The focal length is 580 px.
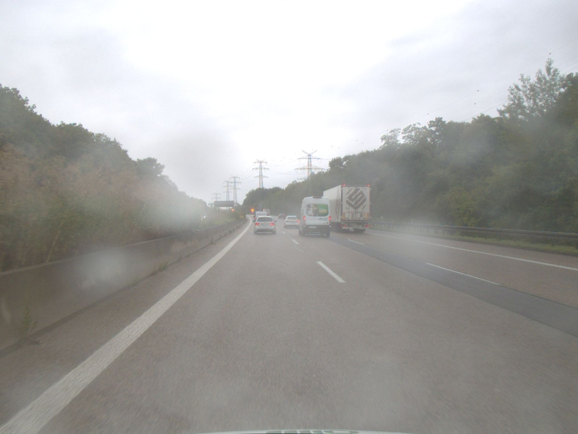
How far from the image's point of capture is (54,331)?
25.1 feet

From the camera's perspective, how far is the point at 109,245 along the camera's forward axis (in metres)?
11.9

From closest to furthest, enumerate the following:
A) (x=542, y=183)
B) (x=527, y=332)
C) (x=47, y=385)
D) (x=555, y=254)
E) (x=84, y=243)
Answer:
1. (x=47, y=385)
2. (x=527, y=332)
3. (x=84, y=243)
4. (x=555, y=254)
5. (x=542, y=183)

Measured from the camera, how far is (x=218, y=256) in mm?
21597

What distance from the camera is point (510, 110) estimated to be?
36.0m

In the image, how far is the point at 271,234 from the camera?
45.0 m

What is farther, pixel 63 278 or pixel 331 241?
pixel 331 241

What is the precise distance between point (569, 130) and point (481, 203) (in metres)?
10.2

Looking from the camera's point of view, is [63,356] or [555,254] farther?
[555,254]

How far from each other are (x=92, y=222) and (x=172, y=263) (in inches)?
310

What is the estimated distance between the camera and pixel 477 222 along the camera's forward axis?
42392mm

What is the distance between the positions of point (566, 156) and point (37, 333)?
31086mm

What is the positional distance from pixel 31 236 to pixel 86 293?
178 cm

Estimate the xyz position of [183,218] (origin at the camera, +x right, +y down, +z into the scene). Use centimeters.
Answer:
(-359, 4, 1978)

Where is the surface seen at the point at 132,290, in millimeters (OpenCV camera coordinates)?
(-3168, 1419, 11808)

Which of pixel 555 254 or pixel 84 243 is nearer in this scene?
pixel 84 243

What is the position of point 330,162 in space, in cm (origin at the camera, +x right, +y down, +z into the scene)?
(350, -436, 4919)

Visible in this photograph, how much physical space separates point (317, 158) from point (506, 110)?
1715 centimetres

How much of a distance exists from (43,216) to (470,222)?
125 ft

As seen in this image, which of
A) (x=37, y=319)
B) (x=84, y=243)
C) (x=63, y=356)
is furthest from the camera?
(x=84, y=243)

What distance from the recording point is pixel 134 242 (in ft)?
50.0

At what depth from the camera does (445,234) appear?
137 ft

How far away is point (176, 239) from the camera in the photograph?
19.7 m
